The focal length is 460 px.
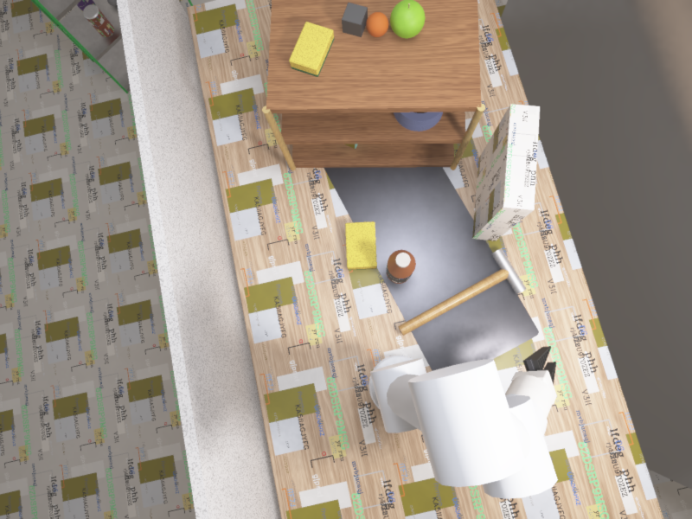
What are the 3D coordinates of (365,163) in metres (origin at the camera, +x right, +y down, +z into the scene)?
(0.049, -0.242, 1.155)

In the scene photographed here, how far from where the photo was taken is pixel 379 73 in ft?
2.892

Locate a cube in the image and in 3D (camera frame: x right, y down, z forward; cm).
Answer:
(355, 19), at (1.7, -44.8, 86.1)

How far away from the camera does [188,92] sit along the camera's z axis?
3.753 ft

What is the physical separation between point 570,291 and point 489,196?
323 millimetres

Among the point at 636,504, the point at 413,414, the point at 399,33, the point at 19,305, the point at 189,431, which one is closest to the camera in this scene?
the point at 413,414

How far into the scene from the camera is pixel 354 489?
3.412 feet

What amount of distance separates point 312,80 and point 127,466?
1809mm

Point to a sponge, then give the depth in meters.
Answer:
(361, 246), 1.094 meters

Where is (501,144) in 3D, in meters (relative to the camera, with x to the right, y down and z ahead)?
(0.312, -0.232, 0.928)

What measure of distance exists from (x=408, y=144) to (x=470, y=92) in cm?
30.3

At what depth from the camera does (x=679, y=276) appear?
3.451ft

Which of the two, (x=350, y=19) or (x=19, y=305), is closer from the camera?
(x=350, y=19)

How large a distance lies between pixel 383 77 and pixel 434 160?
32.1cm

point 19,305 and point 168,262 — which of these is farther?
point 19,305

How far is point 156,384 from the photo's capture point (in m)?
1.981

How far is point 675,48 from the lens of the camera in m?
0.911

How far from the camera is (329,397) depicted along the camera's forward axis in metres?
1.077

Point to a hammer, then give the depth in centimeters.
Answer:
(469, 292), 107.3 centimeters

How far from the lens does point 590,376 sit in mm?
1053
